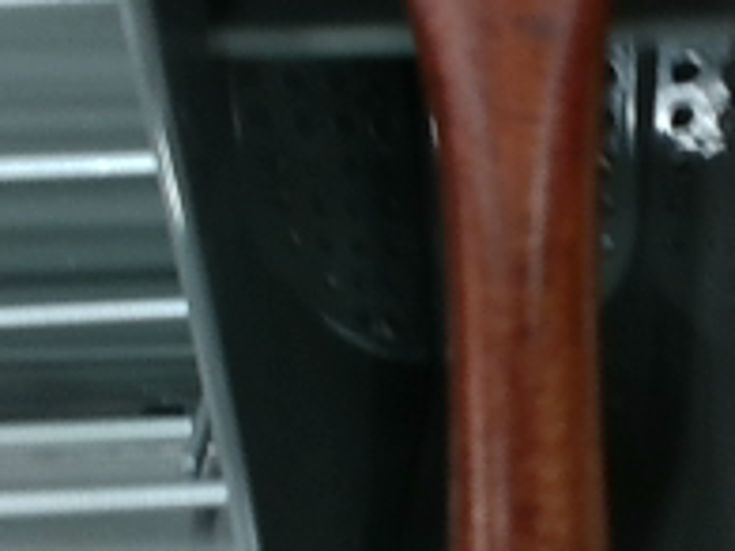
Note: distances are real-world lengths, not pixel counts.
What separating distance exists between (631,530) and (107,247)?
0.119 meters

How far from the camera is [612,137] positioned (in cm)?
19.1

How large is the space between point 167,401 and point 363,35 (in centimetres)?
15.1

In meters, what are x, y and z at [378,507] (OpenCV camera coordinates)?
(0.002, 0.033, 0.165)

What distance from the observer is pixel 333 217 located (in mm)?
204

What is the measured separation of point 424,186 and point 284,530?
3.74 inches

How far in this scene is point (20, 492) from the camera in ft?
0.683

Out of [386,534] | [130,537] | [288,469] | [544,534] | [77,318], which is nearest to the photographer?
[544,534]

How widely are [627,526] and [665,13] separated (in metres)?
0.100

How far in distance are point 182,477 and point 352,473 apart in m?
0.064

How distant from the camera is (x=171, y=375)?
0.238 meters

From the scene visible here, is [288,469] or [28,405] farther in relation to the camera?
[28,405]

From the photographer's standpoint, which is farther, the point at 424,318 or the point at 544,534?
the point at 424,318

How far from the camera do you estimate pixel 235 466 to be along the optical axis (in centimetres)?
10.2

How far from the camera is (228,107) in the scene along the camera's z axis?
0.097 meters

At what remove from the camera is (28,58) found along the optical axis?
213mm

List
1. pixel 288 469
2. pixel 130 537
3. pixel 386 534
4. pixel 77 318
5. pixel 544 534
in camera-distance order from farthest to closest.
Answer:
pixel 77 318 > pixel 130 537 > pixel 386 534 > pixel 288 469 > pixel 544 534

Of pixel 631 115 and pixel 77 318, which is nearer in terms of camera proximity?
pixel 631 115

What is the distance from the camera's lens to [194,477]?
20.3 cm

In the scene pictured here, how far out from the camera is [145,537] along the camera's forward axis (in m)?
0.197

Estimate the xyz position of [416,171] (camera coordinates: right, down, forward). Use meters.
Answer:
(0.008, -0.018, 0.198)

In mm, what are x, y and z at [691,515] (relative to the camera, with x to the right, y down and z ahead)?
(44, 32, 155)

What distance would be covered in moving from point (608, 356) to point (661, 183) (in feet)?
0.103
